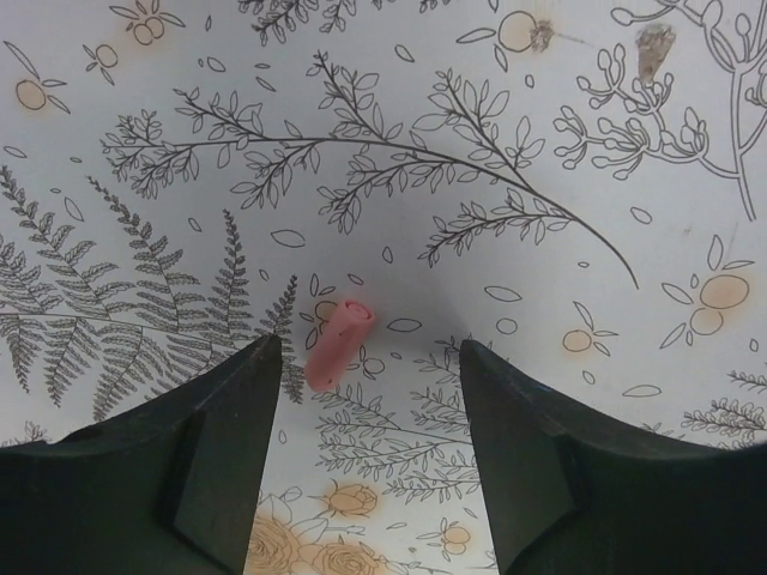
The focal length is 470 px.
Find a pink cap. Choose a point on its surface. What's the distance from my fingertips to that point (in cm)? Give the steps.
Where the fingertips would meet: pixel (369, 348), depth ≈ 14.9 cm
Pink cap: pixel (350, 324), depth ≈ 14.7 cm
Forward = object depth - fingertip depth = 14.7 - 14.9 = -0.2 cm
Right of the fingertips ≈ -0.6 cm
Down from the fingertips ≈ -0.8 cm
Straight-line distance = sqrt(forward^2 + right^2 + down^2) = sqrt((-0.2)^2 + (-0.6)^2 + (-0.8)^2) = 1.0 cm
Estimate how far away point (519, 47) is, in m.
0.115
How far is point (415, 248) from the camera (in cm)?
14.0
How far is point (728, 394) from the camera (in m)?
0.148
